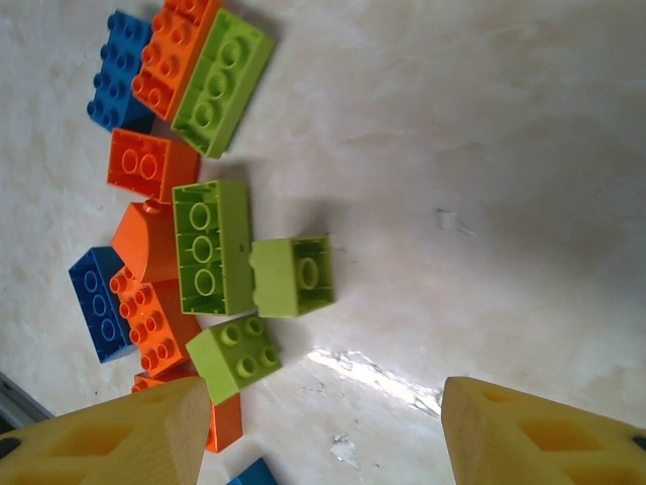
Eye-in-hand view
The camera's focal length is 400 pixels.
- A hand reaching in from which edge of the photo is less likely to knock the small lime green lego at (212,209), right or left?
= right
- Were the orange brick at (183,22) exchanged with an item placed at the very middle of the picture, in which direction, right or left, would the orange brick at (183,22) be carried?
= right
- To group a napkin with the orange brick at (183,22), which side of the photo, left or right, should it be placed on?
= left
